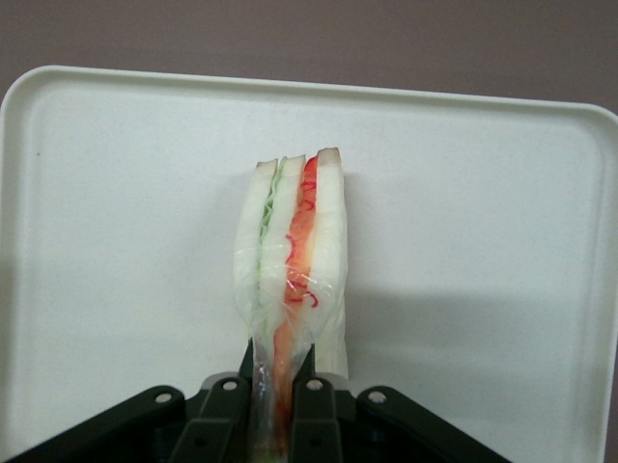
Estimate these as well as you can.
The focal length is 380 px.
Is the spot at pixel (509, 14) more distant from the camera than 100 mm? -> yes
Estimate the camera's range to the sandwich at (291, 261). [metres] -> approx. 0.141 m
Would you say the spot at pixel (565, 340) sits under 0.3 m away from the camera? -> yes
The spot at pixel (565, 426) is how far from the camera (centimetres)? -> approx. 23.2 cm
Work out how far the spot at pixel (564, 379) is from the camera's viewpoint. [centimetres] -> approx. 23.2 cm
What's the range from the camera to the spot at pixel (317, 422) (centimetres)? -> approx. 9.2 cm
